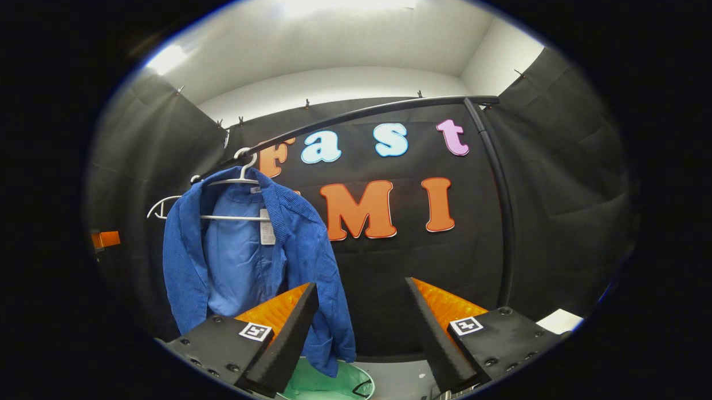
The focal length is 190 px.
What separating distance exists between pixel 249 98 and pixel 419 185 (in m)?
2.308

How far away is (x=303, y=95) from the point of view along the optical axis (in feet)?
5.387

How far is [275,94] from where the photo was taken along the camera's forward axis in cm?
169.8

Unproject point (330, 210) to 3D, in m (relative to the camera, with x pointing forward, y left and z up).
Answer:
(0.898, 0.128, -0.061)

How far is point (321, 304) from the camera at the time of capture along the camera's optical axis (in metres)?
0.341

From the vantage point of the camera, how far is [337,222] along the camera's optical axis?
34.87 inches

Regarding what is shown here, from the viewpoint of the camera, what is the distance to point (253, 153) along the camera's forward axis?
37.9cm

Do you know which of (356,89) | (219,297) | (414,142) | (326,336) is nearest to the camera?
(219,297)

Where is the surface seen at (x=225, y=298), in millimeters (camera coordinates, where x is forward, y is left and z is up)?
(281, 305, -258)

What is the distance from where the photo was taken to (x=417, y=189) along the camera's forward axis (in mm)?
877

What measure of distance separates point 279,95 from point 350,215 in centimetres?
186.8

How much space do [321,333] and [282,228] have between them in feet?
1.086

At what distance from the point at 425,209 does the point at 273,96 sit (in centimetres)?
210.8

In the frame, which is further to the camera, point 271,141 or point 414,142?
point 414,142

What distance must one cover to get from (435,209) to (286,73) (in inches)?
105.80

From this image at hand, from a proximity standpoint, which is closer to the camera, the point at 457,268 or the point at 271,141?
the point at 271,141

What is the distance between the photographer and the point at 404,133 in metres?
0.940

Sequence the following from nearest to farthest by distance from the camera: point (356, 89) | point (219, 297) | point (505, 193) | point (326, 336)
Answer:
1. point (505, 193)
2. point (219, 297)
3. point (326, 336)
4. point (356, 89)

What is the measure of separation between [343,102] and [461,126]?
0.788m

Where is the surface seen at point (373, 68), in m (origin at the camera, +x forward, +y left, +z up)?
(1.763, -0.231, 1.937)

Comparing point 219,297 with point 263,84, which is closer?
point 219,297

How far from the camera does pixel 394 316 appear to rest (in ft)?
2.580

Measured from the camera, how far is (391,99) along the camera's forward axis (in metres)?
1.050
